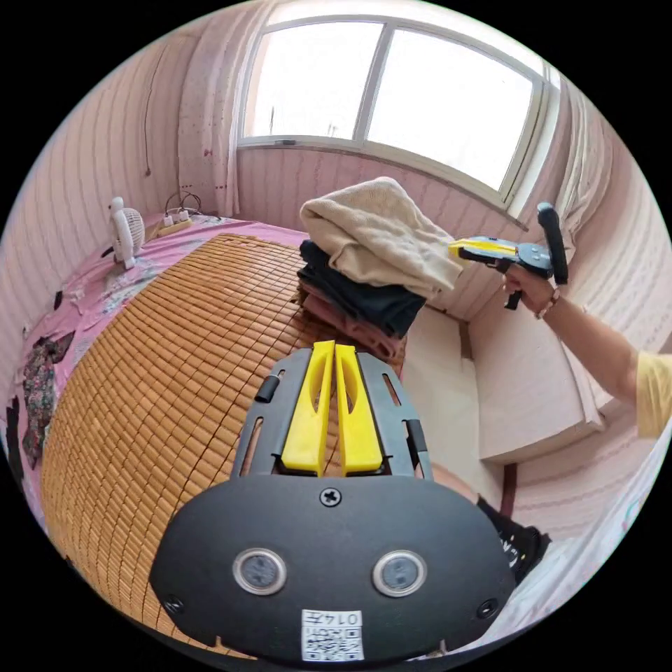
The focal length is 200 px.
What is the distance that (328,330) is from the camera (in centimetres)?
51.8
